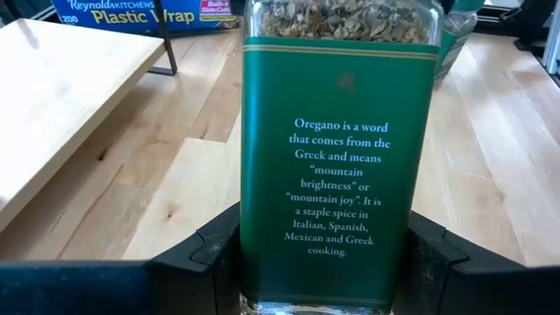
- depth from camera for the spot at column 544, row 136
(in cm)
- Approx. 31.5 cm.
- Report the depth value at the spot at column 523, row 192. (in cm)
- Approx. 26.4 cm.
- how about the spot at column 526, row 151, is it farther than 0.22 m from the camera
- Yes.
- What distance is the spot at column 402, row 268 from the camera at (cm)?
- Approx. 7.8 cm.
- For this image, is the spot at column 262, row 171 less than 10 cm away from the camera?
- Yes.
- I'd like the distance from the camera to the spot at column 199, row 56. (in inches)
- Approx. 15.5 in.
